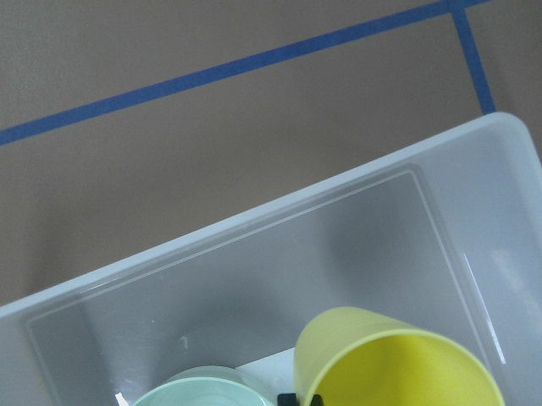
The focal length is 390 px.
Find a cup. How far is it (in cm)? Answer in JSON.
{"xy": [358, 357], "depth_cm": 22.2}
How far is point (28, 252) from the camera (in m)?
0.262
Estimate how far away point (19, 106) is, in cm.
26.2
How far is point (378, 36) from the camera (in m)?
0.272
